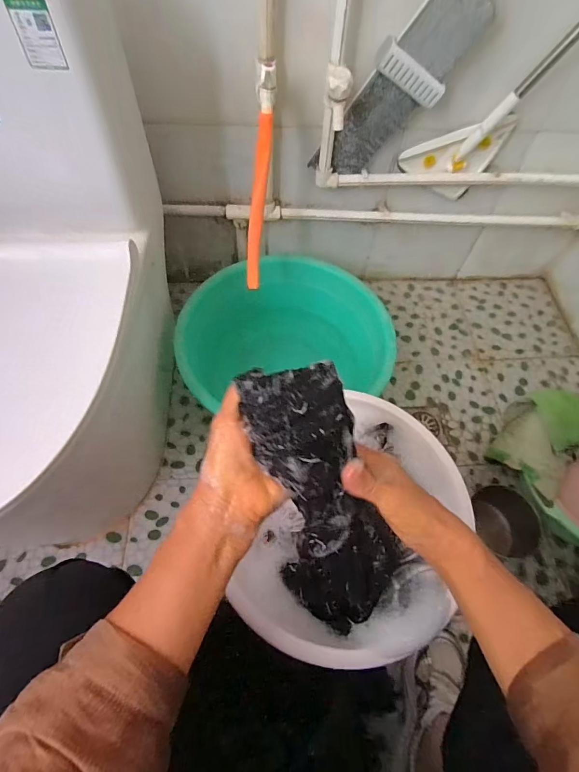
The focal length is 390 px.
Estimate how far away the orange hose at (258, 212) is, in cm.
76.6
